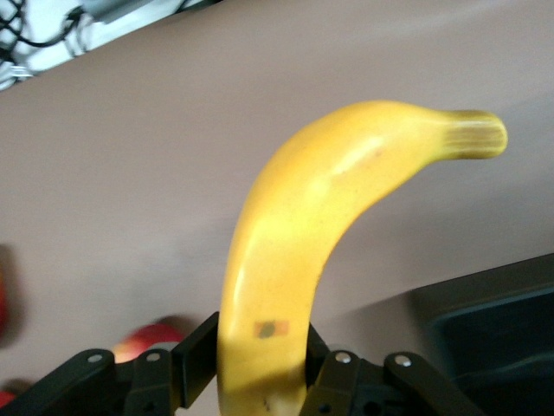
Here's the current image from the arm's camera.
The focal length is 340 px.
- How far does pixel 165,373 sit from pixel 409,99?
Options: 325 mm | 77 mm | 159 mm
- 325 mm
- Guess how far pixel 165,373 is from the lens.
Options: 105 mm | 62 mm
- 105 mm
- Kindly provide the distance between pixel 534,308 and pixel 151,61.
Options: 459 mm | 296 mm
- 459 mm
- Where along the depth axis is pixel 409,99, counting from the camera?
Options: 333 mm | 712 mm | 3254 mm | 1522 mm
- 333 mm
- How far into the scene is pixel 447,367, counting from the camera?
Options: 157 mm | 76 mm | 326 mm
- 326 mm
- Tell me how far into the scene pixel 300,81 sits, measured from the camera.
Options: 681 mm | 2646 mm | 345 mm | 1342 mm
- 345 mm
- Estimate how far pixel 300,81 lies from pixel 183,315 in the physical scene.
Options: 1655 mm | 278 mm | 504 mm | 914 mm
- 278 mm
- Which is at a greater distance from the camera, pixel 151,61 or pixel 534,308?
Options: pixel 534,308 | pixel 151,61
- pixel 151,61
